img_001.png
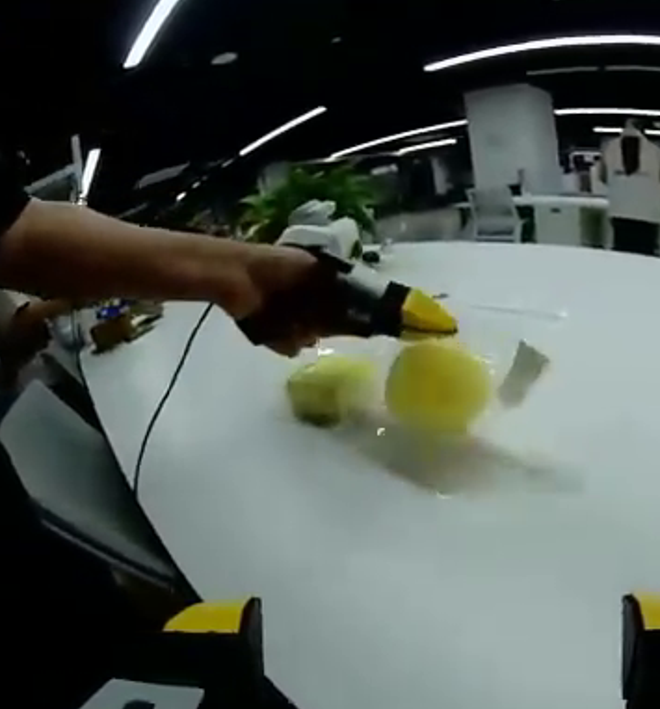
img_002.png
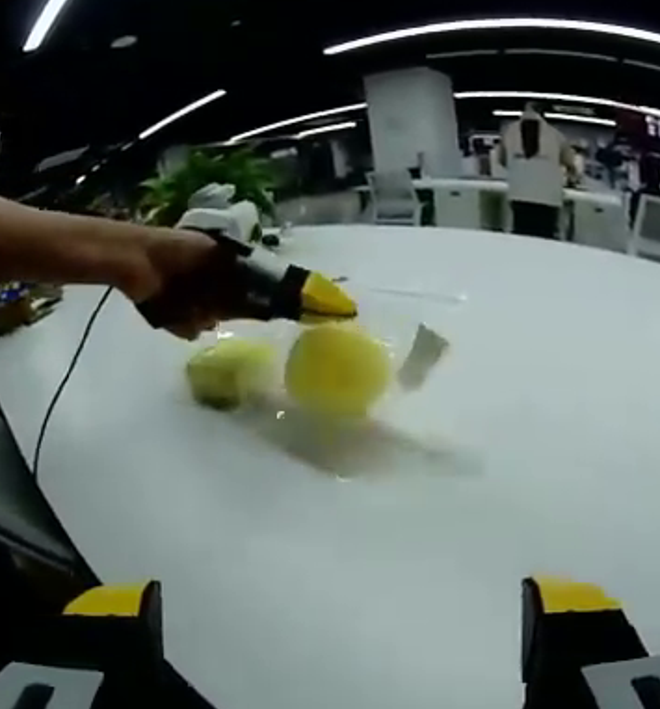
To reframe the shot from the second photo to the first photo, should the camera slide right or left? left
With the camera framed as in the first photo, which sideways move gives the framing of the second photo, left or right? right
